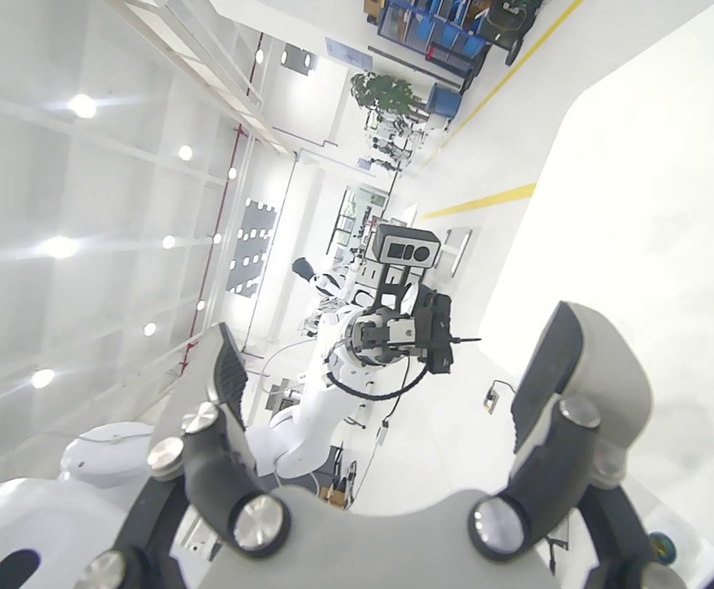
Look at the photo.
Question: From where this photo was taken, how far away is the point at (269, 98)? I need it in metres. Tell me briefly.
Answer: About 7.10 m from the camera.

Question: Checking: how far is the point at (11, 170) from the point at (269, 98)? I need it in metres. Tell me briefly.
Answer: The distance is about 4.68 m.

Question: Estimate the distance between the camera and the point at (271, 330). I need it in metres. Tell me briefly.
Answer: 8.06 m or so.

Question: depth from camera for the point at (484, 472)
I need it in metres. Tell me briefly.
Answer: Depth: 1.59 m.

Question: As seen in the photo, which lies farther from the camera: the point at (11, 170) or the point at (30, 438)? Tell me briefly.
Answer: My answer is the point at (30, 438).

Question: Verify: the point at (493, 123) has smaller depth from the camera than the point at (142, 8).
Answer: Yes

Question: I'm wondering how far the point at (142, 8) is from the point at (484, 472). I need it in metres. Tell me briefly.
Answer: 6.43 m

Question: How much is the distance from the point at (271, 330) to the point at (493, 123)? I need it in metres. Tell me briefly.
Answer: It's about 6.59 m.

